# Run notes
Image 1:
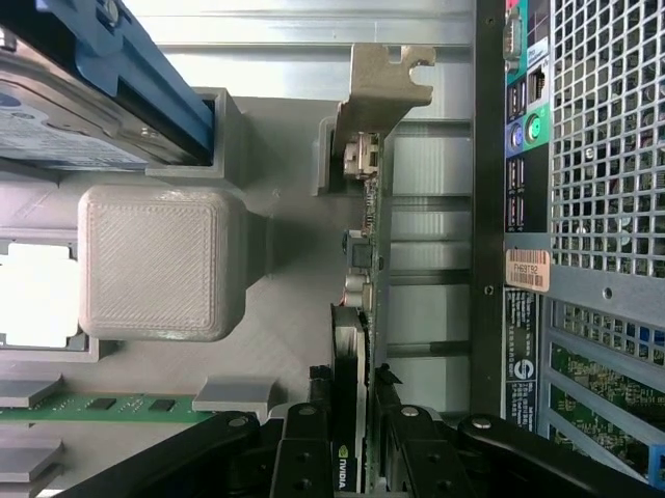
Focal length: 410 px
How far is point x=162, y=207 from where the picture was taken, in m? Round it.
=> 0.07 metres
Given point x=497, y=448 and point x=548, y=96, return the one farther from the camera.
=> Point x=548, y=96
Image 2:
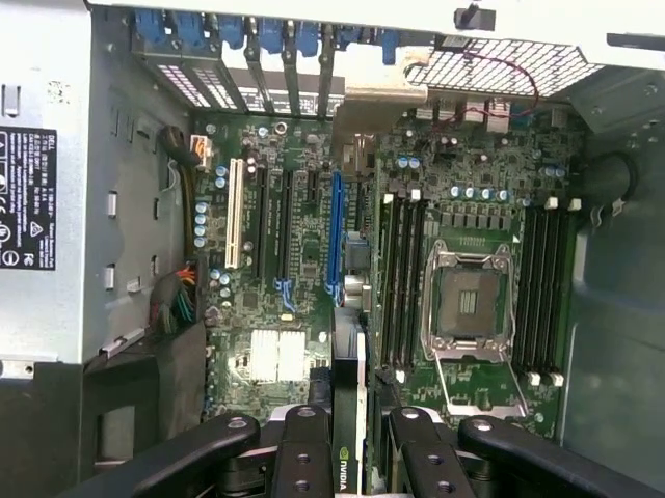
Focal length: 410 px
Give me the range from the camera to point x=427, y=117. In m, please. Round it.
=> 0.32 metres
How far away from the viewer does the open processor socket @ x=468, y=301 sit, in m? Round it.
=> 0.35 metres
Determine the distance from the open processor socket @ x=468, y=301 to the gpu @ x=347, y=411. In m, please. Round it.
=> 0.25 metres
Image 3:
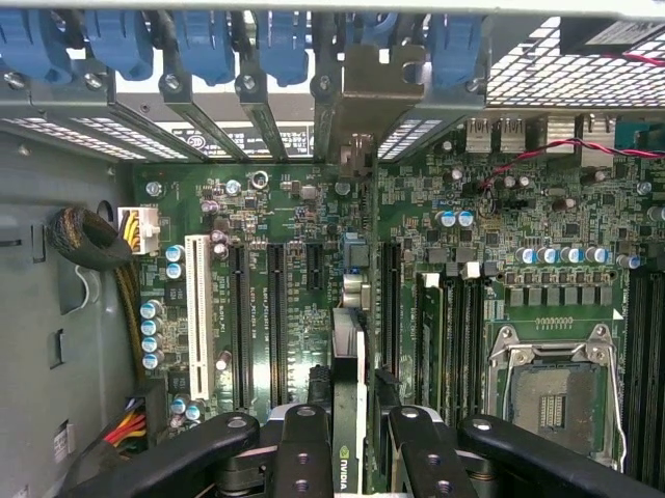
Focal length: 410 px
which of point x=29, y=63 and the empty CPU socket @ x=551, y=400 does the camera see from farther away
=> The empty CPU socket @ x=551, y=400
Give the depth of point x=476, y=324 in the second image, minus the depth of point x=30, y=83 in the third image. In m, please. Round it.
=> 0.24 metres
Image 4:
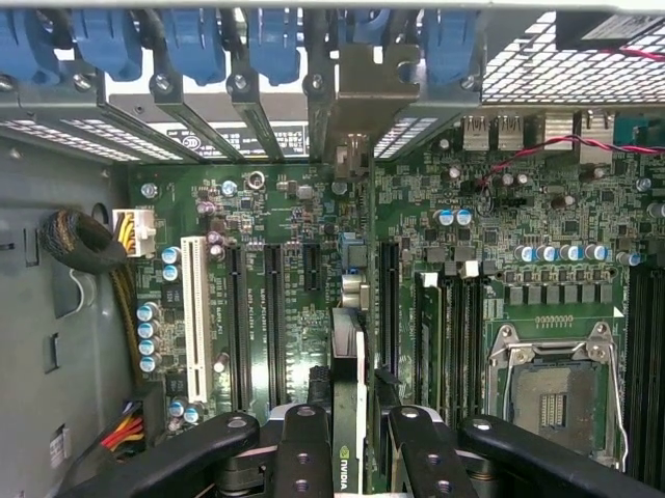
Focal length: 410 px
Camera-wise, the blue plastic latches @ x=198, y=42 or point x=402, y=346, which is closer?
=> The blue plastic latches @ x=198, y=42
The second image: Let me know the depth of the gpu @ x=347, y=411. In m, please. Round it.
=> 0.12 metres
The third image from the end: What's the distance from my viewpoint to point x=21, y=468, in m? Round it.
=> 0.19 metres
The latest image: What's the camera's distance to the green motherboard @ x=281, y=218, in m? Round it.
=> 0.22 metres
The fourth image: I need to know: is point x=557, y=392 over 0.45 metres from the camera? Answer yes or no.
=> No
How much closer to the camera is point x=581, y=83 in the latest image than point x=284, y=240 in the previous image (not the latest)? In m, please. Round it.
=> 0.07 metres
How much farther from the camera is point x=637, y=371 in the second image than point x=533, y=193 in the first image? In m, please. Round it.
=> 0.09 metres
